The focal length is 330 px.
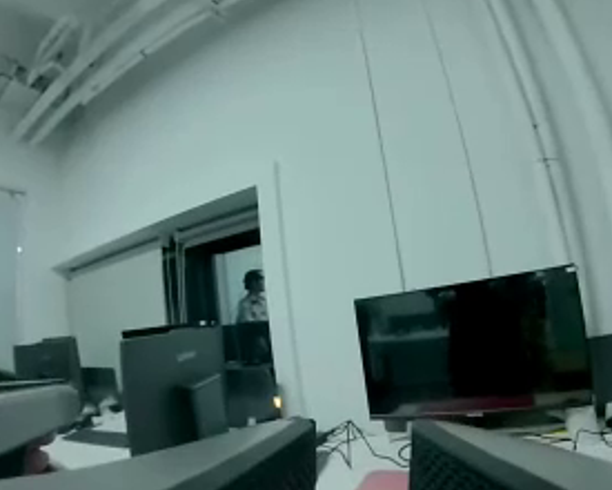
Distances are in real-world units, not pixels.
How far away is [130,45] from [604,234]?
2569 millimetres

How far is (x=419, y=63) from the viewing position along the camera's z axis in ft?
3.87

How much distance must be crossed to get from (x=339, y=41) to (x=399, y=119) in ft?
1.70

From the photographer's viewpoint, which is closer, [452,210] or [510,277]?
[510,277]

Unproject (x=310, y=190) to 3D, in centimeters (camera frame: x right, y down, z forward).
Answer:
(1.5, -22.0, 135.2)

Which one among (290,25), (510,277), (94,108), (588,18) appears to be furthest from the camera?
(94,108)

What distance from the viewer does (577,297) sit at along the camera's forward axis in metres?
0.66

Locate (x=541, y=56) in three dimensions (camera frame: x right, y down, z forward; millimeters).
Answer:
(830, -706, 945)

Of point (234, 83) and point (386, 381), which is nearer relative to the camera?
point (386, 381)

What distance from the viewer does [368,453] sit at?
88.0 centimetres

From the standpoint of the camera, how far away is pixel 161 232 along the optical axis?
6.460 ft

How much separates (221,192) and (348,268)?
2.451ft

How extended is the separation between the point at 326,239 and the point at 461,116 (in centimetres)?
68.2

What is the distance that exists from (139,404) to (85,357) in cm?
229.2

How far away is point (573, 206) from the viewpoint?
84.7 cm

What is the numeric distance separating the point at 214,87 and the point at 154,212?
0.75 metres

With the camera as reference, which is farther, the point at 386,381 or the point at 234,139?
the point at 234,139

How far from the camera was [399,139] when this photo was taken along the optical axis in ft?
3.89

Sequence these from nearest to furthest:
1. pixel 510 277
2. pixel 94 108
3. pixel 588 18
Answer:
pixel 510 277, pixel 588 18, pixel 94 108

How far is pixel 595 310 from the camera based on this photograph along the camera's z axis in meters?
0.78

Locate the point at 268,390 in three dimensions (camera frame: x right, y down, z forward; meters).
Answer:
(-0.158, 0.561, 1.253)

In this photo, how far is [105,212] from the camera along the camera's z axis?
2145mm

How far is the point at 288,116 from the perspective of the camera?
57.38 inches
